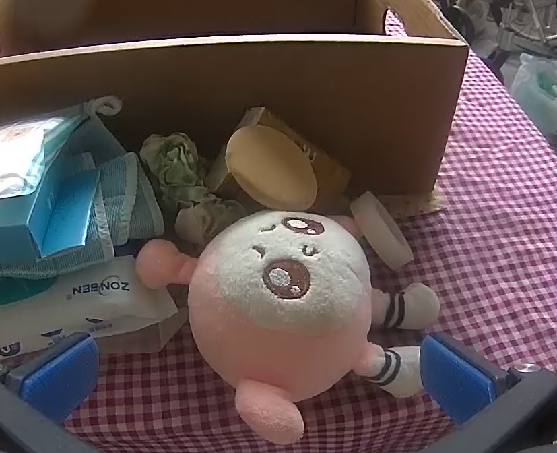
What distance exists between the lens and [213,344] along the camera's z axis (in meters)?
0.207

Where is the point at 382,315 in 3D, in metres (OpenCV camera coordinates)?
(0.052, 0.044, 0.244)

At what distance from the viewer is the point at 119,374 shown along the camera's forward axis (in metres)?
0.238

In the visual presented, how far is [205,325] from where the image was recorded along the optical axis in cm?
21.0

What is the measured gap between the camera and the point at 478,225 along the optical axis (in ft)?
1.059

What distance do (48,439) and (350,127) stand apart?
25.5 centimetres

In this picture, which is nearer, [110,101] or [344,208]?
[110,101]

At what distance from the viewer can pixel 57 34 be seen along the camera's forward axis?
48.4 centimetres

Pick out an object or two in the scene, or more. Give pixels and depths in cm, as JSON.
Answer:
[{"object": "green crumpled cloth", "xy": [178, 169], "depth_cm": 24.1}, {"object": "open cardboard box", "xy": [184, 48], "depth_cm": 24.8}, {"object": "checked tablecloth", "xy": [521, 243], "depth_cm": 31.2}, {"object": "white lid", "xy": [380, 223], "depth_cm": 27.6}, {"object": "toy", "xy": [279, 296], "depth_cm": 19.6}]

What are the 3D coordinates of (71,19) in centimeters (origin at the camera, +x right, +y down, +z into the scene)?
(-22.2, -22.1, 47.7)

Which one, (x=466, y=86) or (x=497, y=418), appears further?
(x=466, y=86)

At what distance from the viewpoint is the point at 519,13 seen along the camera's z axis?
1.104 m

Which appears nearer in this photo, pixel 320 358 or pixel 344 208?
pixel 320 358

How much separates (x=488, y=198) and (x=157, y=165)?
0.231m

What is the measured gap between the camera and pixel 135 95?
0.864 feet

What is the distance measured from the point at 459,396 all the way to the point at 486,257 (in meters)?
0.224

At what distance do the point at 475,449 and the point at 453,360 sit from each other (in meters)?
0.042

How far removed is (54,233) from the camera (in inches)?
8.21
